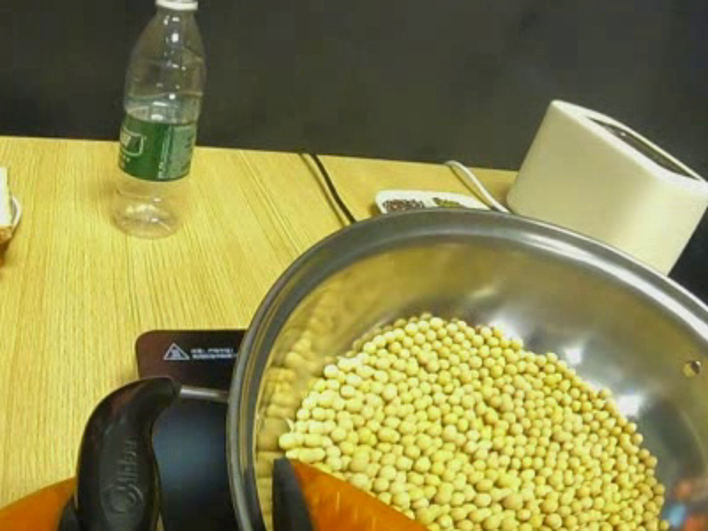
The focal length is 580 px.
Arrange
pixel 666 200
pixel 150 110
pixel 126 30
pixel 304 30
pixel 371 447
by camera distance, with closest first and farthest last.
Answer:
pixel 371 447
pixel 150 110
pixel 666 200
pixel 126 30
pixel 304 30

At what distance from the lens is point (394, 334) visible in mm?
285

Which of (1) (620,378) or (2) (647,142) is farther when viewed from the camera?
(2) (647,142)

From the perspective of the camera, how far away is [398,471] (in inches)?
8.59

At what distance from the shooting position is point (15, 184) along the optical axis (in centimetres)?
44.7

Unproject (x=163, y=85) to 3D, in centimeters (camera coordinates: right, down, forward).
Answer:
(-13.6, -15.2, 37.9)

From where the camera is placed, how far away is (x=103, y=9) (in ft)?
1.758

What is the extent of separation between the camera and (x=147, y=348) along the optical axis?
274 millimetres

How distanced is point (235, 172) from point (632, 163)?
41.3 cm

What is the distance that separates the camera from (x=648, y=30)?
0.748 meters

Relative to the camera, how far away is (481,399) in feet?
0.892

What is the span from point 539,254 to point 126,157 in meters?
0.315

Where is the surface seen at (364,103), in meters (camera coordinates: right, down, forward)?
(0.023, -0.253, 0.760)

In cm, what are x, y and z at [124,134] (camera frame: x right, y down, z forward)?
(-17.6, -11.6, 40.2)

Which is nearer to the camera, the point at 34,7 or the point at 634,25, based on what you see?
the point at 34,7

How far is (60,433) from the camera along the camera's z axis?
0.267 meters

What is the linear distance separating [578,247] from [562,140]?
31.6 cm

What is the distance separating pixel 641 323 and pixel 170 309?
12.17 inches

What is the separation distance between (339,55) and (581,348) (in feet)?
1.794

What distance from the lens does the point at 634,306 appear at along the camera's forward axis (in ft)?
0.979

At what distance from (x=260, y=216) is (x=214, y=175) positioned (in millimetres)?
93

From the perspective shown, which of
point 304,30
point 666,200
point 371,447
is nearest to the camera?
point 371,447

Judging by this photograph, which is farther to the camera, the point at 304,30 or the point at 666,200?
the point at 304,30
